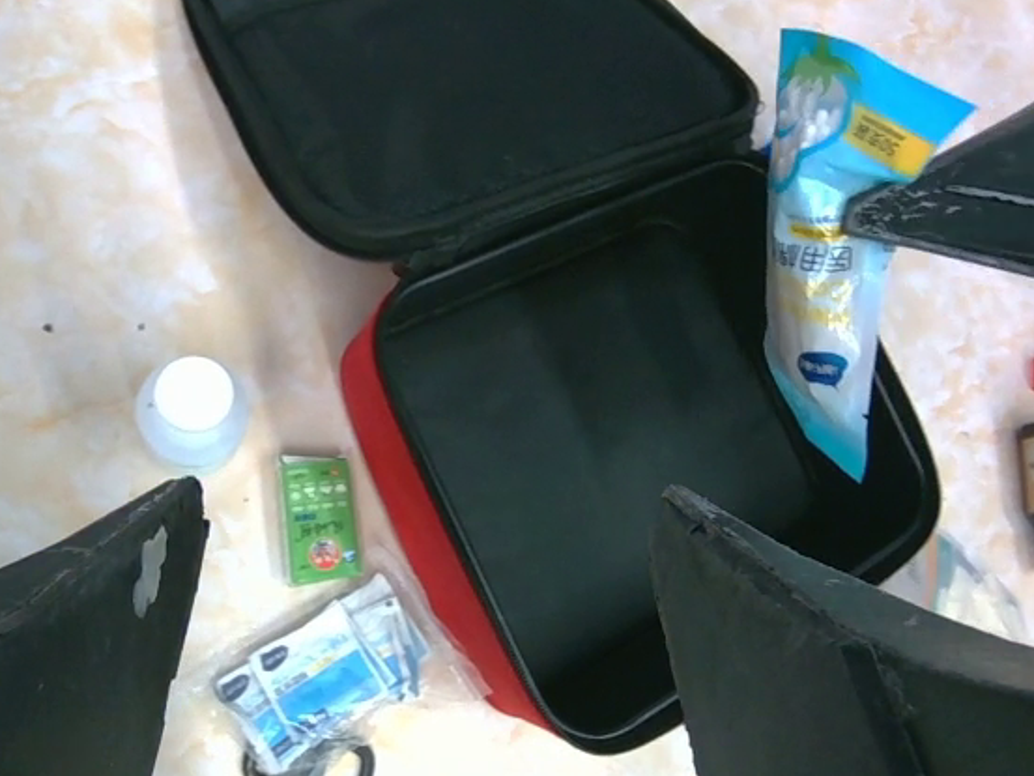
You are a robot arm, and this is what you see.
Q: Express, in the camera's frame, the shift needed to bring the small green box near x=315, y=477 to the location of the white bottle near x=193, y=412: left/right, up/down, forward/back.
(A) left: 34 millimeters, then down: 33 millimeters, then back: 89 millimeters
(B) right: 34 millimeters, then up: 33 millimeters, then back: 89 millimeters
(C) left: 34 millimeters, then up: 33 millimeters, then back: 89 millimeters
(D) right: 34 millimeters, then down: 33 millimeters, then back: 89 millimeters
A: C
Q: Is the small green box near x=315, y=477 less than 23 millimeters in width?
(A) Yes
(B) No
A: B
